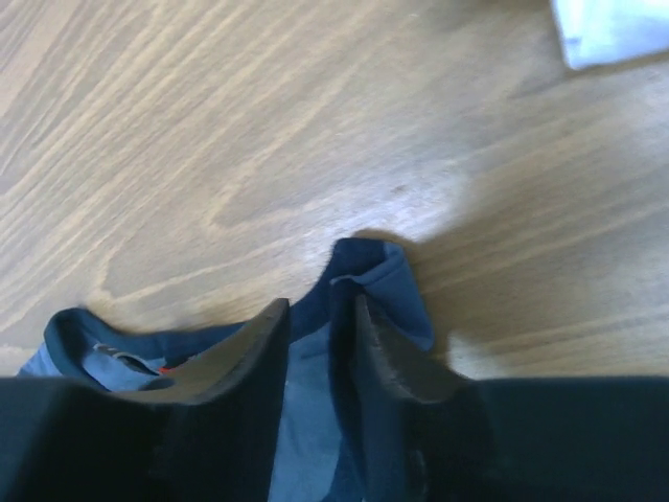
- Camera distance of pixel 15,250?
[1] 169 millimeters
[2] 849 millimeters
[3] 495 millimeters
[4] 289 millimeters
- 4
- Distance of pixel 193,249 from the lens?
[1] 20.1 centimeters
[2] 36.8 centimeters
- 1
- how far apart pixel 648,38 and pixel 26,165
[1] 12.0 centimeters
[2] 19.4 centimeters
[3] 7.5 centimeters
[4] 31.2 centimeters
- 4
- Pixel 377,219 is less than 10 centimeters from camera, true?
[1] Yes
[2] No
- 2
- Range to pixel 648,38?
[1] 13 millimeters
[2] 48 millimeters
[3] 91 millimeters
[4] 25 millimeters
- 3
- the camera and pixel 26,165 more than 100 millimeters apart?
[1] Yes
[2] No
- 1
